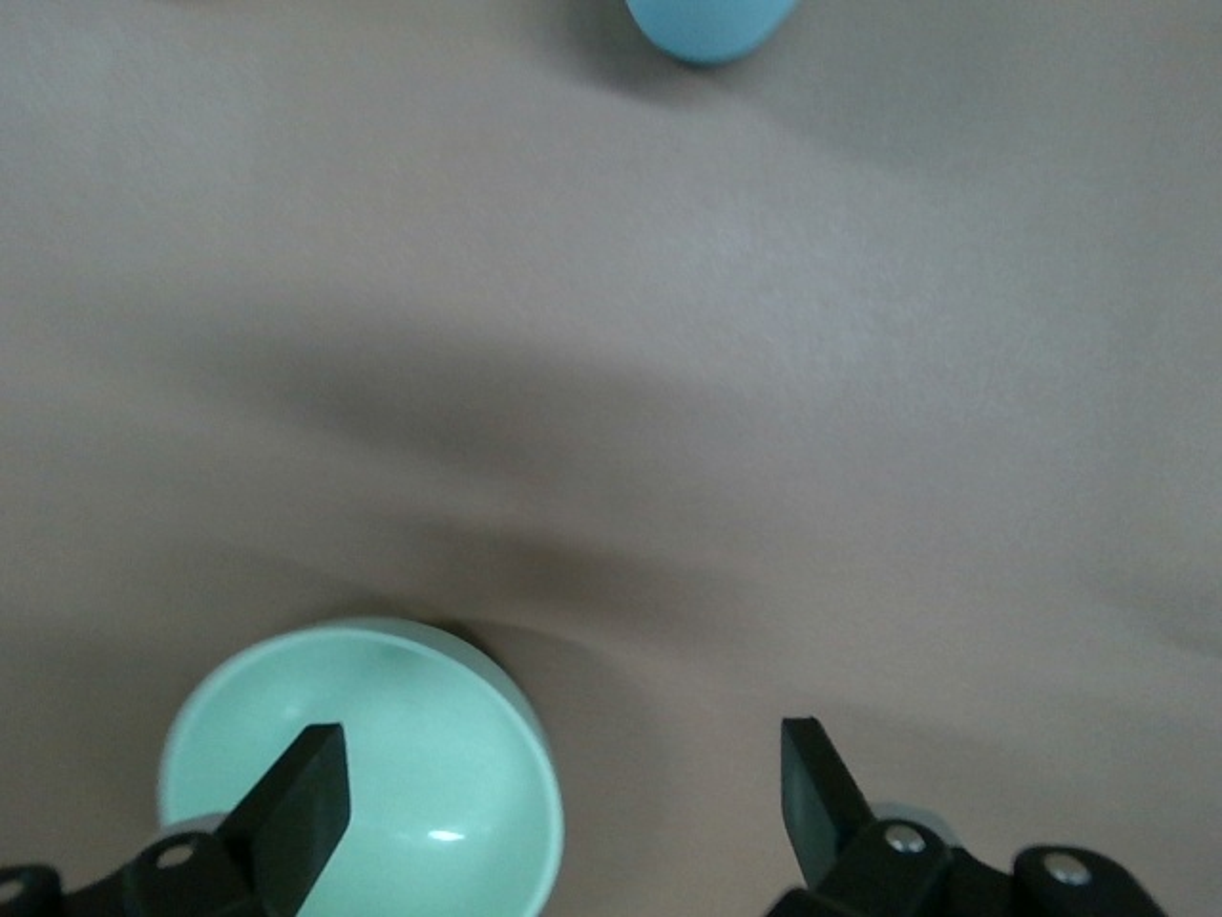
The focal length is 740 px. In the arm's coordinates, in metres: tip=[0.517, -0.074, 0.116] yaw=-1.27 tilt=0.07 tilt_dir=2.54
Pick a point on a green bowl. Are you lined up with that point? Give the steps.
Green bowl: pixel (455, 831)
Where the gripper would land: (601, 568)
Error right in the picture ≈ -0.060 m
Error up in the picture ≈ -0.105 m
Picture right, in the arm's axes = (cos(yaw), sin(yaw)) = (cos(-1.27), sin(-1.27)) = (0.296, -0.955)
Picture up, in the arm's axes = (-sin(yaw), cos(yaw)) = (0.955, 0.296)
Move = error right × picture right + error up × picture up = -0.060 × (0.296, -0.955) + (-0.105) × (0.955, 0.296) = (-0.118, 0.026) m
Goal = tip + move = (0.517, -0.074) + (-0.118, 0.026) = (0.399, -0.048) m
Length of the move = √((-0.118)² + 0.026²) = 0.121 m
Lined up (within 0.02 m)? 0.121 ≥ 0.02, so no
